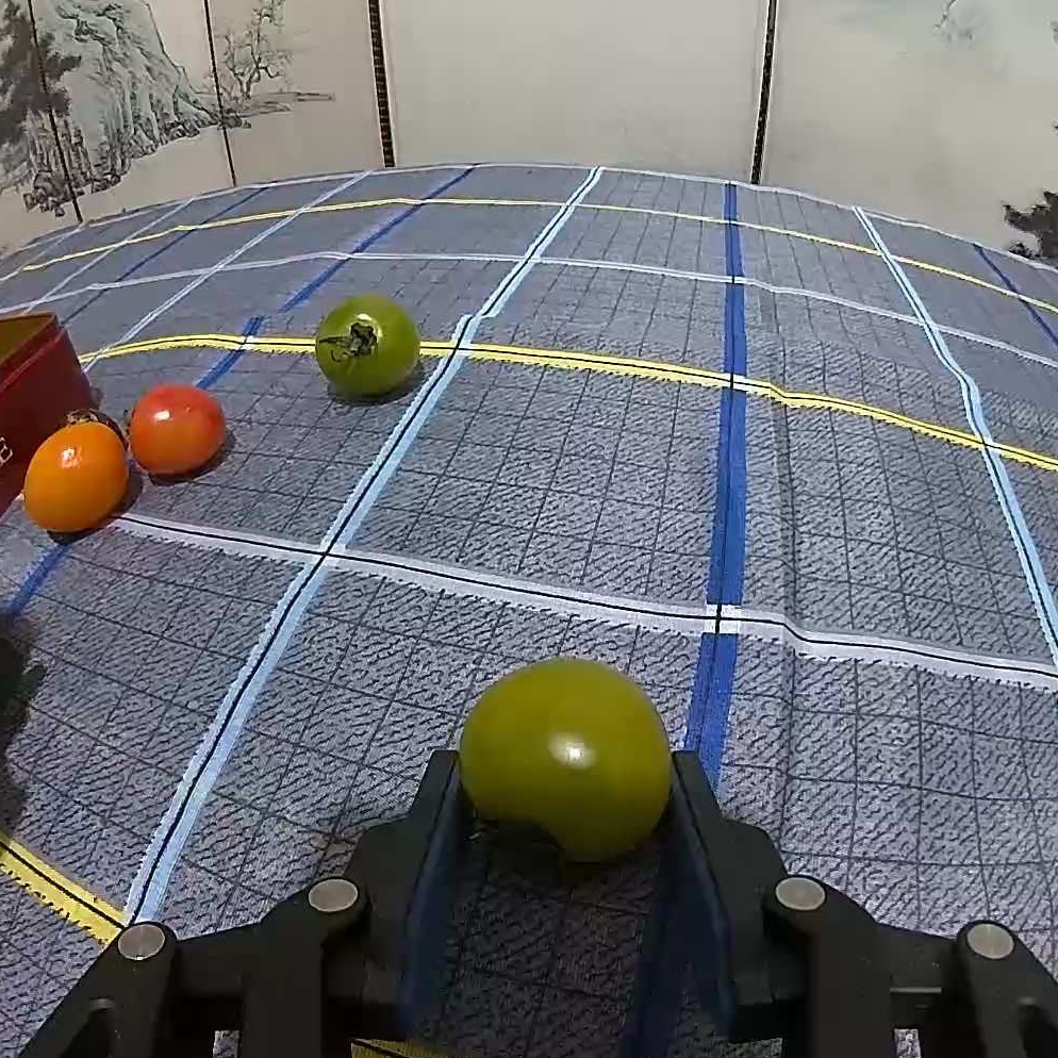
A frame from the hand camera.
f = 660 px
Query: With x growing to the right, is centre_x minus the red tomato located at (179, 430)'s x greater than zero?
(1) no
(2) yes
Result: 2
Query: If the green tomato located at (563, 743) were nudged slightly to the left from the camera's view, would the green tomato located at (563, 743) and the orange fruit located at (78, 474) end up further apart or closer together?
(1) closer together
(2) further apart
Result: 1
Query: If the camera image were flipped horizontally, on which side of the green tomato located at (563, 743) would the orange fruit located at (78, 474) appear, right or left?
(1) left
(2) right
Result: 2
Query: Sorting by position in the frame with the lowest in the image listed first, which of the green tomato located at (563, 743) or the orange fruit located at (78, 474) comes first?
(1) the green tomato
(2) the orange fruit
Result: 1
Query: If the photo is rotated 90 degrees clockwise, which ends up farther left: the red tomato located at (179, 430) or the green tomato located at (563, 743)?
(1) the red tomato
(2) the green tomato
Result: 2
